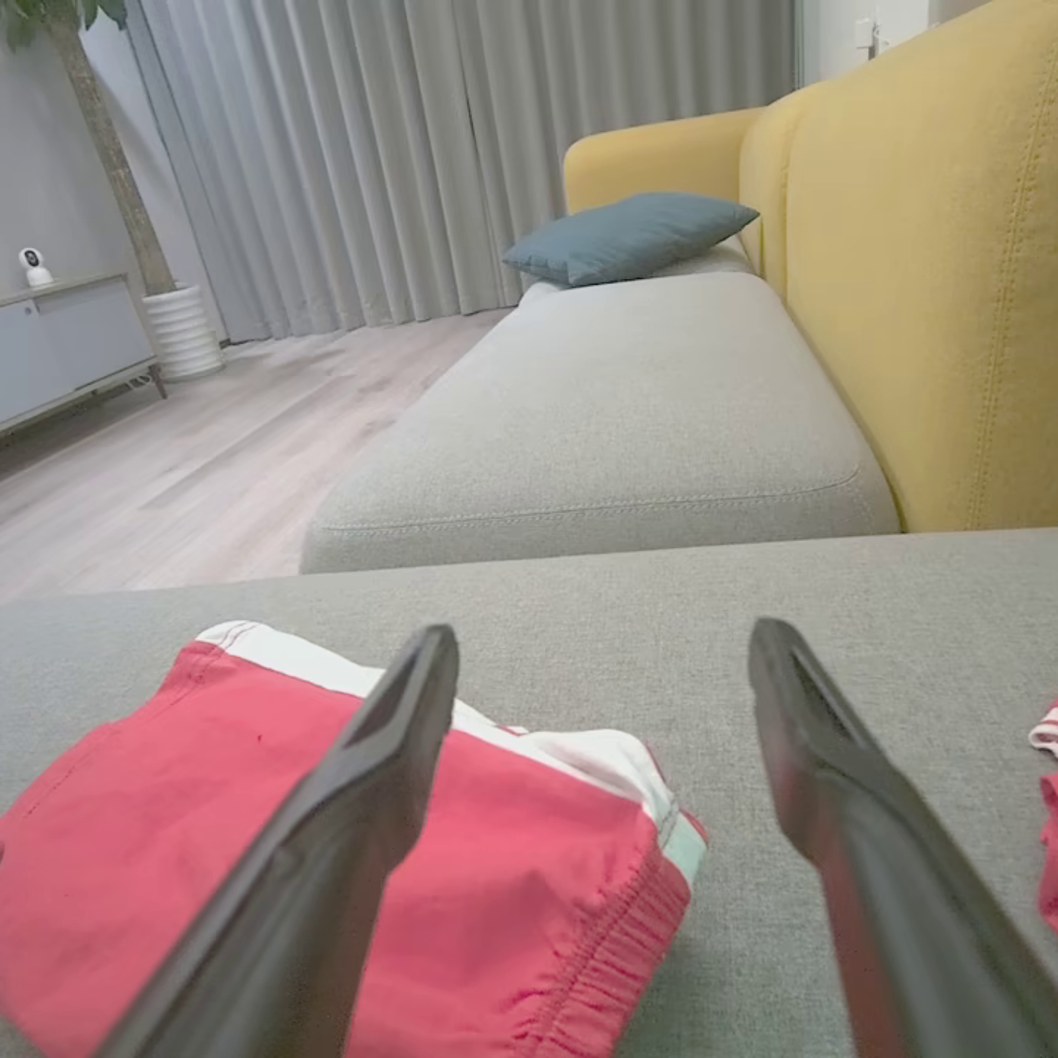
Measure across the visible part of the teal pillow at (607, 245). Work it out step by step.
Actual span ≈ 52.7 cm
Edge pixels: (523, 271), (741, 204)
Apparent span = √((741 - 523)² + (271 - 204)²) = 228 px
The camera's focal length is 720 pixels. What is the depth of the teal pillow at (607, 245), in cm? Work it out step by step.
Distance = focal length × actual span / apparent span = 720 × 52.7 / 228 = 166.4 cm
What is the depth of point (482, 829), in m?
0.203
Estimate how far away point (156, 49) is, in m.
3.265
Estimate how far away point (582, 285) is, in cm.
157.3
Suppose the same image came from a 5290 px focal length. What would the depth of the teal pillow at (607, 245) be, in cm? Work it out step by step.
Distance = focal length × actual span / apparent span = 5290 × 52.7 / 228 = 1222.7 cm
